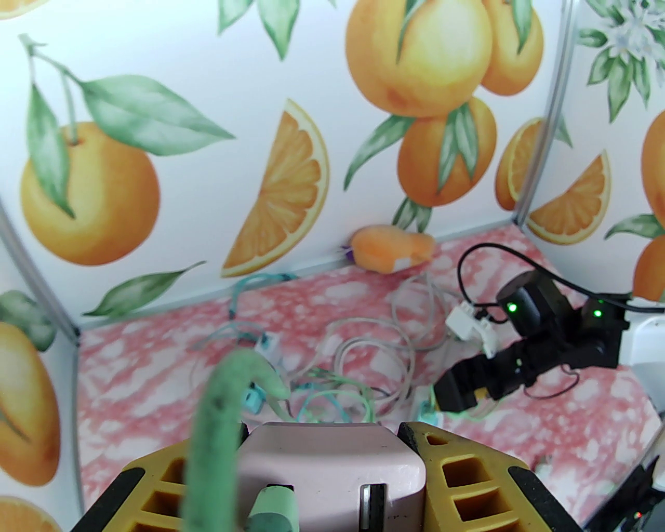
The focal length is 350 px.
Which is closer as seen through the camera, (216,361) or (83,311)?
(216,361)

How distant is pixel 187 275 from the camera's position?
2.170ft

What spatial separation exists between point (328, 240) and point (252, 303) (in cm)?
20.1

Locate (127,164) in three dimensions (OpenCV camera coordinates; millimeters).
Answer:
(-308, -161, 472)

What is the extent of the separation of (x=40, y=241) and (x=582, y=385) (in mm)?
1072

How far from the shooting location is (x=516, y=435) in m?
0.46

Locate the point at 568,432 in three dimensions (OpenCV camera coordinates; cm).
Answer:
(44.1, 29.6, 44.7)

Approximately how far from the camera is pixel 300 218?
667 millimetres

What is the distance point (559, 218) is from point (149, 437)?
103.3cm

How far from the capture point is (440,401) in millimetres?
407

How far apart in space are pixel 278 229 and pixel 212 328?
0.23 meters

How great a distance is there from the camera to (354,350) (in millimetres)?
598

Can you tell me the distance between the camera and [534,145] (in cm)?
73.3

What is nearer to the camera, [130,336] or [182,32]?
[182,32]

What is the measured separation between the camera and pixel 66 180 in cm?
43.7

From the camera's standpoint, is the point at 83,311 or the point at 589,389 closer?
the point at 589,389

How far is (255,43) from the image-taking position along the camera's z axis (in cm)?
42.0

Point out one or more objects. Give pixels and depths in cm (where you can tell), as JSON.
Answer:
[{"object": "thick green braided cord", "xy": [218, 415]}, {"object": "pale pink boxy plastic plug", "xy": [332, 463], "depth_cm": 5.8}]
